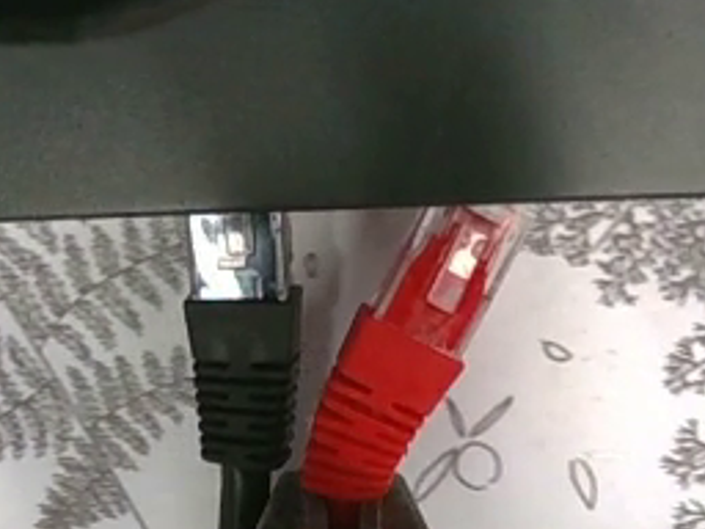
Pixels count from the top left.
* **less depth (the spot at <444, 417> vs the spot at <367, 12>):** the spot at <367, 12>
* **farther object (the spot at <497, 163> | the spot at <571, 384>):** the spot at <571, 384>
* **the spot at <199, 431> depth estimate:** 13.7 cm
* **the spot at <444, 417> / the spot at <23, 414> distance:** 5.9 cm
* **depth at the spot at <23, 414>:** 15.2 cm
